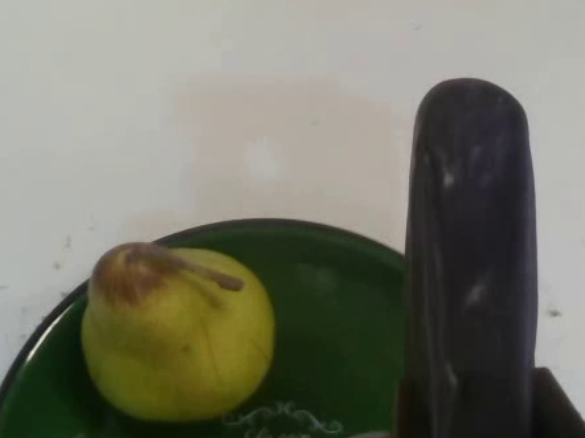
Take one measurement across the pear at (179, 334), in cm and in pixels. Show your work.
Actual size ≈ 7.8 cm
Opposite edges: (81, 325), (273, 344)
Size in the image = √((273 − 81)² + (344 − 325)²) = 193 px
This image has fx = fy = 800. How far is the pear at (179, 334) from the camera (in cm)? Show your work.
Depth = focal length × actual size / size in the image = 800 × 7.8 / 193 = 32.3 cm
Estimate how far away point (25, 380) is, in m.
0.335
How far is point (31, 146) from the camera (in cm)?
43.0
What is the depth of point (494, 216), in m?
0.170
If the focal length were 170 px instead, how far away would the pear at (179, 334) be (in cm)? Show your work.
Depth = focal length × actual size / size in the image = 170 × 7.8 / 193 = 6.9 cm
